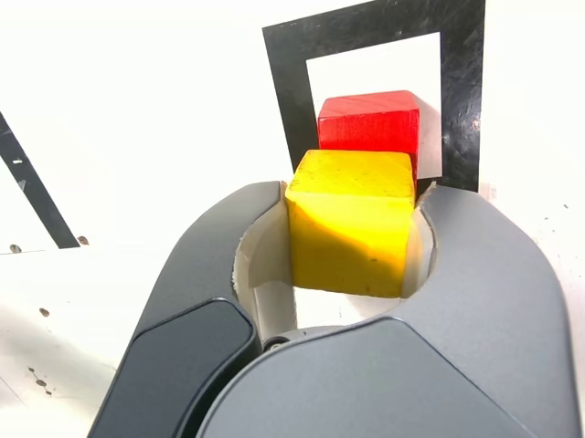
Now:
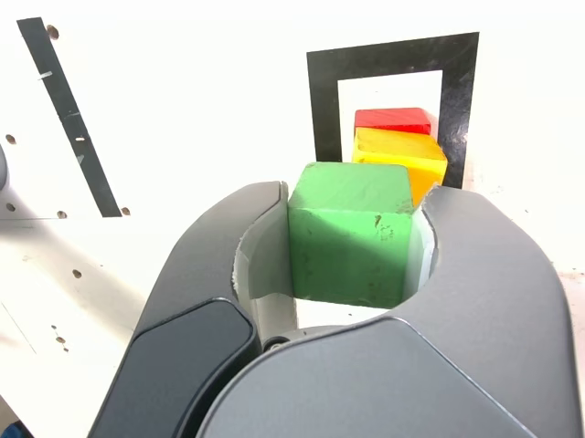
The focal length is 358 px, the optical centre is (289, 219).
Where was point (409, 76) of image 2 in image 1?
[396, 44]
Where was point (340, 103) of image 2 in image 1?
[312, 90]
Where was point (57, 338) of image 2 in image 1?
[37, 382]
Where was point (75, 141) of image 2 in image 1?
[13, 165]
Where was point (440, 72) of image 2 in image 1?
[437, 35]
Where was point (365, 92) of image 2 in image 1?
[342, 72]
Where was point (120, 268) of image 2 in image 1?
[88, 304]
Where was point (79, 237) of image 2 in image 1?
[38, 273]
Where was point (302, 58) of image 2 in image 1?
[258, 38]
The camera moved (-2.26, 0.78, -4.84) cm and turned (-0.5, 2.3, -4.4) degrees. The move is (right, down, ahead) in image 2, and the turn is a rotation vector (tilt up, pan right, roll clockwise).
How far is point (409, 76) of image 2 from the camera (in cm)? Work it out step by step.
Match in image 1: (396, 44)
Lens distortion: small
With the camera's turn undone = (396, 44) rotated by (0.5, -2.3, 4.4) degrees = (394, 50)
Parallax in y = 50 − 76 = -26 px
Pixels from centre = 50 − 219 = -169 px
Depth = (focal length × move down − pixels from centre × move ahead) / parallax = (358 × 0.78 − (-169) × (-4.84)) / (-26) = (279.24 − 817.96) / (-26) = -538.72 / (-26) = 20.7 cm
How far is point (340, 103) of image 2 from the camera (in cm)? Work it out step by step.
Match in image 1: (312, 90)
Lens distortion: small
With the camera's turn undone = (312, 90) rotated by (0.5, -2.3, 4.4) degrees = (308, 88)
Parallax in x = 308 − 340 = -32 px
Pixels from centre = 308 − 289 = 19 px
Depth = (focal length × move right − pixels from centre × move ahead) / parallax = (358 × (-2.26) − 19 × (-4.84)) / (-32) = (-809.08 − (-91.96)) / (-32) = -717.12 / (-32) = 22.4 cm
